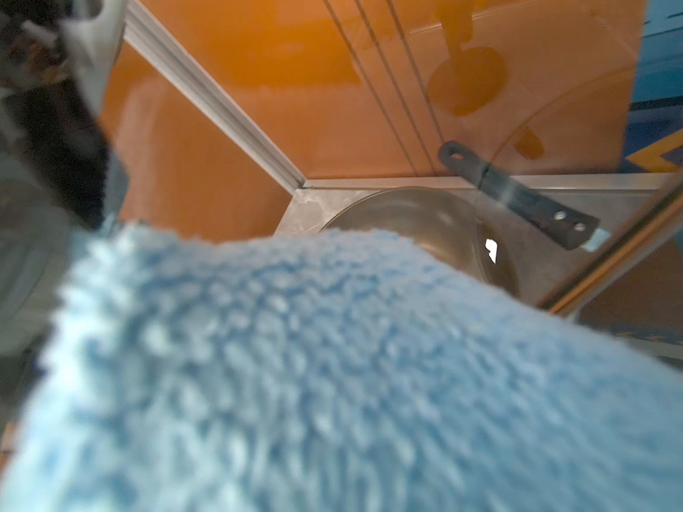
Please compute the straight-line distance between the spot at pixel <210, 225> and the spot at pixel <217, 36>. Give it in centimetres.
Roughly 32.3 cm in a straight line.
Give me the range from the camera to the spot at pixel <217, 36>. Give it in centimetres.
Looks like 45.2 cm.
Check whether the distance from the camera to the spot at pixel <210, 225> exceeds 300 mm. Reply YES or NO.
YES
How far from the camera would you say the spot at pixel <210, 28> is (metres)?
Estimated at 0.442 m.
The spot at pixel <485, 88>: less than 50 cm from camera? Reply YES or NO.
YES
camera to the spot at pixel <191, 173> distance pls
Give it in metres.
I'd estimate 0.583 m.
